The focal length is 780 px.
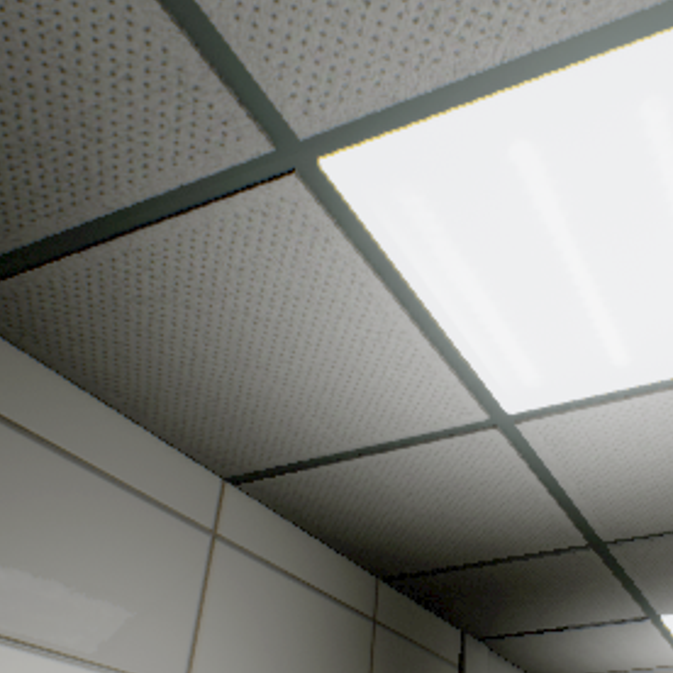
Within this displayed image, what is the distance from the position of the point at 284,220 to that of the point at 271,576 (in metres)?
1.50

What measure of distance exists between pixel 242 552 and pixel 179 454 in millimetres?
399

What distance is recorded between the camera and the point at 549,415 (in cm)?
216

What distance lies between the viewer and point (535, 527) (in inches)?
109

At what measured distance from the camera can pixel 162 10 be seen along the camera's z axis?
1397mm

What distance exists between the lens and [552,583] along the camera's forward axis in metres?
3.20

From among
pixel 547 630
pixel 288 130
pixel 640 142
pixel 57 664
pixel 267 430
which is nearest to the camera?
pixel 640 142

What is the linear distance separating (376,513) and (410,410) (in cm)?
70

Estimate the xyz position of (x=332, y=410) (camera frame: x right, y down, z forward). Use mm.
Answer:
(-1, 219, 2258)

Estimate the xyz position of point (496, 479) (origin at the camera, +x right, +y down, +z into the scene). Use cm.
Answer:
(52, 47, 249)

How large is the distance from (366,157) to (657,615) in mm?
2975

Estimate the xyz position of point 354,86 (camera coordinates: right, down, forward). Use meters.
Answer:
(0.05, -0.41, 1.44)

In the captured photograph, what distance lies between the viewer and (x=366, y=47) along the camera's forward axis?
1.38 m

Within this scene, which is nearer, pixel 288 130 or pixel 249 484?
pixel 288 130

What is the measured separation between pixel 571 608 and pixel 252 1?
3002mm

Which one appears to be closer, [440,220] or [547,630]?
[440,220]

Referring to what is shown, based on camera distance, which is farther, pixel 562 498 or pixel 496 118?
pixel 562 498

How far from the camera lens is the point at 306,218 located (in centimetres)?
169

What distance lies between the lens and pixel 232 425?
238 centimetres

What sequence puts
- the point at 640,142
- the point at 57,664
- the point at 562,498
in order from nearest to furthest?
the point at 640,142, the point at 57,664, the point at 562,498

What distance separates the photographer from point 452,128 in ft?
4.81

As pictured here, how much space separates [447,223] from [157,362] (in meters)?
0.90

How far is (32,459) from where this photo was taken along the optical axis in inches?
84.0
